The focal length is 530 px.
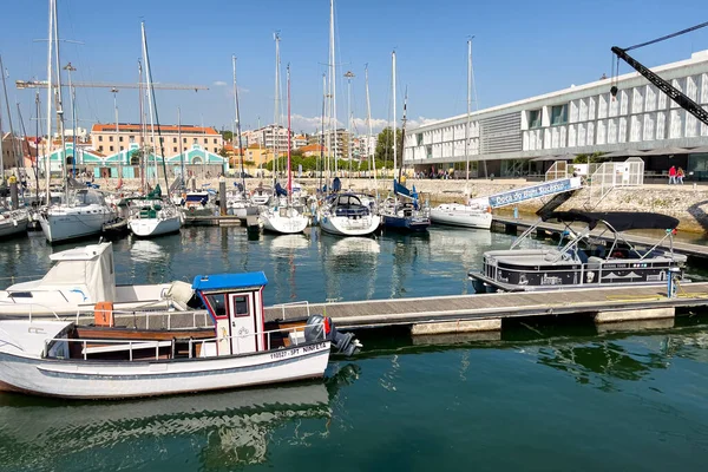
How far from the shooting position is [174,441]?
36.7ft

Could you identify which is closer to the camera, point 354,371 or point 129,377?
point 129,377

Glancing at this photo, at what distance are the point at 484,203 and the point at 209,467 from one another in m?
44.2

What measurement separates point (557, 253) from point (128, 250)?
1154 inches

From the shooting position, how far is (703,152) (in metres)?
49.4

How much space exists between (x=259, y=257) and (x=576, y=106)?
171 feet

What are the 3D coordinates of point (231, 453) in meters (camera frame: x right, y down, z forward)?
(-2.52, 4.49, 10.88)

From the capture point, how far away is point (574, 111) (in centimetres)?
6831

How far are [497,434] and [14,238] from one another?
44117 millimetres

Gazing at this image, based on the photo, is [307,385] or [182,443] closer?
[182,443]

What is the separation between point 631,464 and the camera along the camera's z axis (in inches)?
401

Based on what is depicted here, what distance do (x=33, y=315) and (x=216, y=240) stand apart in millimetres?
26300

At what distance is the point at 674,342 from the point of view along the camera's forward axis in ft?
55.9

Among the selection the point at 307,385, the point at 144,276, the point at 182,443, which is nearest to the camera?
the point at 182,443

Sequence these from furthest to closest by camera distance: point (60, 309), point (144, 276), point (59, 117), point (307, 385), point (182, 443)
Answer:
point (59, 117) → point (144, 276) → point (60, 309) → point (307, 385) → point (182, 443)

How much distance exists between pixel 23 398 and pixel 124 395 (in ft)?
8.37

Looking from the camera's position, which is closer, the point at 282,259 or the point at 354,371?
the point at 354,371

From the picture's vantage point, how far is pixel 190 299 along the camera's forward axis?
58.5 feet

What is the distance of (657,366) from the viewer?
15.2m

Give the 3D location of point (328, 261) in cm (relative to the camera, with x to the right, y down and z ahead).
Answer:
(-156, 156, 3253)

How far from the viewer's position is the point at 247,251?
3634 cm

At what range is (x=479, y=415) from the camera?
12.1 meters

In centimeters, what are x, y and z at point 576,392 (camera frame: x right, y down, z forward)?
(566, 398, 1343)
